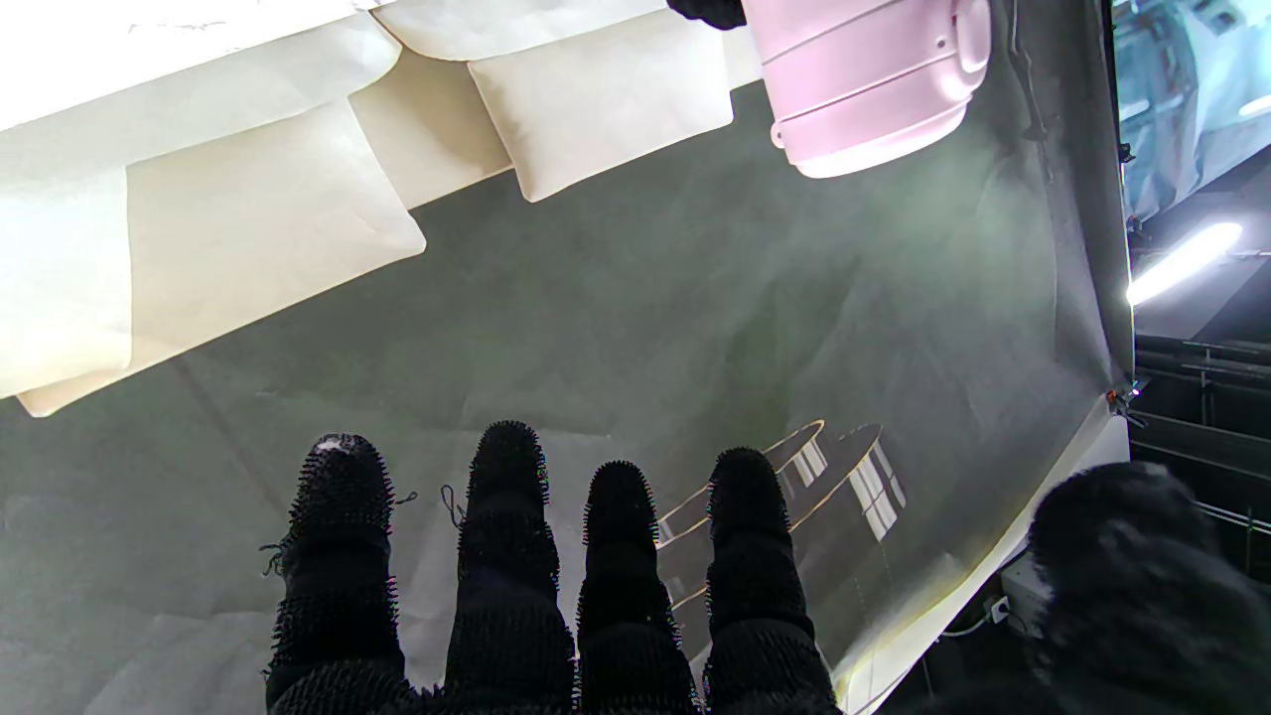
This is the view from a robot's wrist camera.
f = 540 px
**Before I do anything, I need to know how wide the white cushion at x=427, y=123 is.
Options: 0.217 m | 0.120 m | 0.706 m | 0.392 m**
0.120 m

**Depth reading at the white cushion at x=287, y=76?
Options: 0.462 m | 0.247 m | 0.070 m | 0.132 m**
0.462 m

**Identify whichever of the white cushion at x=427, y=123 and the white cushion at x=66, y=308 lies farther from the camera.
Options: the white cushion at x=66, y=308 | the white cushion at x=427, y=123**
the white cushion at x=427, y=123

